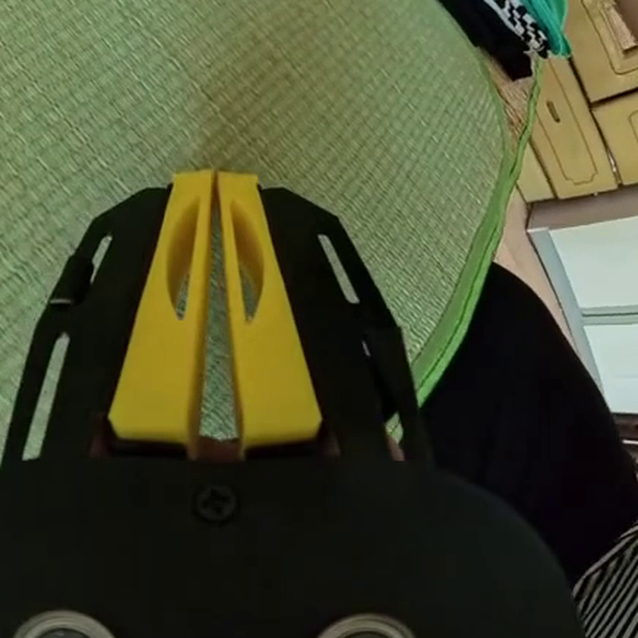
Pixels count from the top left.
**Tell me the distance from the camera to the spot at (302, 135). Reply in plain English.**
The camera is 0.233 m from the spot at (302, 135).

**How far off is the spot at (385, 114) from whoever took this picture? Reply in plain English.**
Approximately 0.278 m.

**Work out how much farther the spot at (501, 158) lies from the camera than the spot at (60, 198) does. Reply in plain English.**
0.226 m behind.

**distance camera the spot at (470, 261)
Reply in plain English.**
0.333 m from the camera.

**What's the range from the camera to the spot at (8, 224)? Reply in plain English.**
Depth: 0.138 m.

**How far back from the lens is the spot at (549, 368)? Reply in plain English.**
It's about 0.363 m away.

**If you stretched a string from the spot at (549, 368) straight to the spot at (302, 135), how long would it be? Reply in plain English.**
~0.303 m

